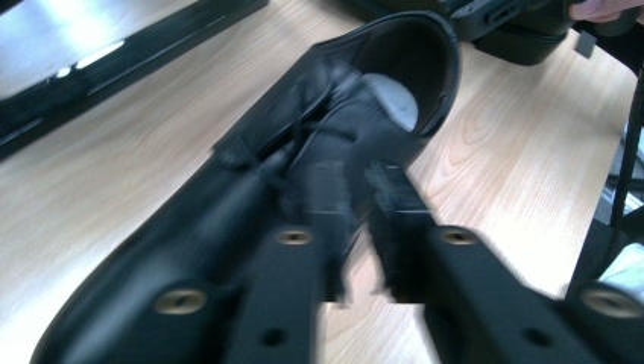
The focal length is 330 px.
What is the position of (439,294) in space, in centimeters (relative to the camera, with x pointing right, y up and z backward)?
(2.4, -2.3, -6.7)

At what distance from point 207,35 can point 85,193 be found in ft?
0.515

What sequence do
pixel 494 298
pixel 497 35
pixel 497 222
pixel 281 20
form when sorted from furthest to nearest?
pixel 497 35 > pixel 281 20 > pixel 497 222 > pixel 494 298

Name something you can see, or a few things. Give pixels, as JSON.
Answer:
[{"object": "shoe", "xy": [251, 173]}]

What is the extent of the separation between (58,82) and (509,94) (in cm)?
38.9

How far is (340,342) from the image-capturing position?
0.200 meters

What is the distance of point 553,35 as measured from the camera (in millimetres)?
331

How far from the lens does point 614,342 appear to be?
0.161 ft

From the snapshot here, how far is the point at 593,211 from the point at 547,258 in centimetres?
8.0

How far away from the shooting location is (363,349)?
201 millimetres

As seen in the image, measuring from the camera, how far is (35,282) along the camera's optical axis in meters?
0.179

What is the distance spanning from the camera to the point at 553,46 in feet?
1.117

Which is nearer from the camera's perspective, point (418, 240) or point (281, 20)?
point (418, 240)

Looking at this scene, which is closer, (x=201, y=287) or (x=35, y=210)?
(x=201, y=287)

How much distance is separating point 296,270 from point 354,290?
16.4 cm

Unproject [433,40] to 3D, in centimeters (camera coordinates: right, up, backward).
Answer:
(6.7, 8.3, -19.3)

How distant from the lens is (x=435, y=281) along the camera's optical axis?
0.069 metres

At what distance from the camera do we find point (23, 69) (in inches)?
9.06
